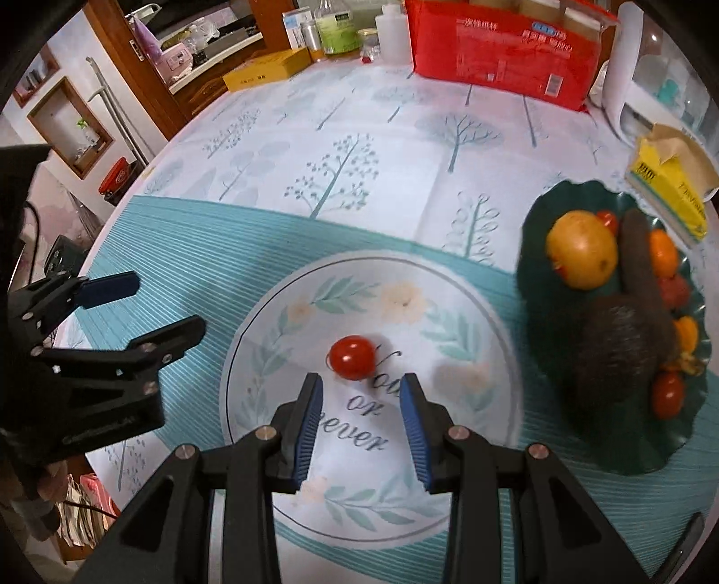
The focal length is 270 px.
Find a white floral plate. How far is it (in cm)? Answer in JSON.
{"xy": [270, 324], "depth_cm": 18.7}
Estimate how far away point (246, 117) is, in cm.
33.2
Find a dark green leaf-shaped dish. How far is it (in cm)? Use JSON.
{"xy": [539, 225], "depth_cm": 15.6}
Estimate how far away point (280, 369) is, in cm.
17.4
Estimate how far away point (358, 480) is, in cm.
14.1
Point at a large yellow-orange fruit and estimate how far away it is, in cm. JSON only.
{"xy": [582, 249], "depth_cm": 12.1}
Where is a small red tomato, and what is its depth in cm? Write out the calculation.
Location: (352, 363)
Endpoints: (326, 358), (376, 358)
Apparent size = 376 - 326 = 50 px
Actual size ~ 2.8 cm
Depth = focal length * actual size / apparent size = 270 * 2.8 / 50 = 15.1 cm
